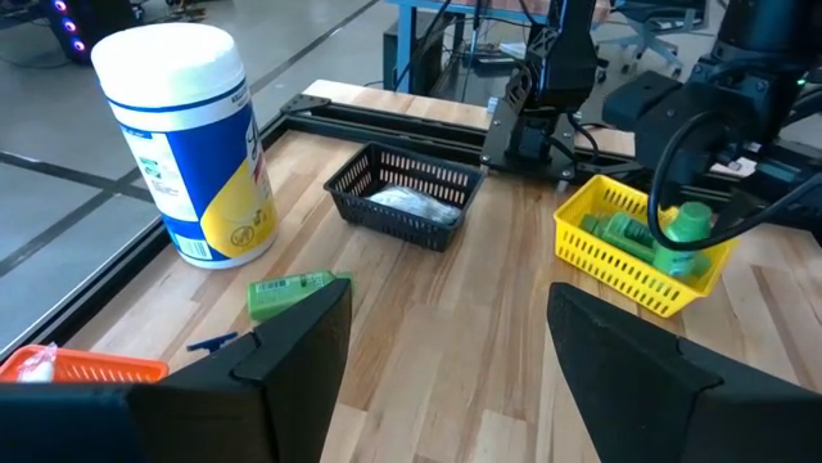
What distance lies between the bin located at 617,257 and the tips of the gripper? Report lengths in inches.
around 13.8 inches

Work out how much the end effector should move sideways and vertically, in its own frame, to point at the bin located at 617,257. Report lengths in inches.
7.4 inches right and 4.1 inches down

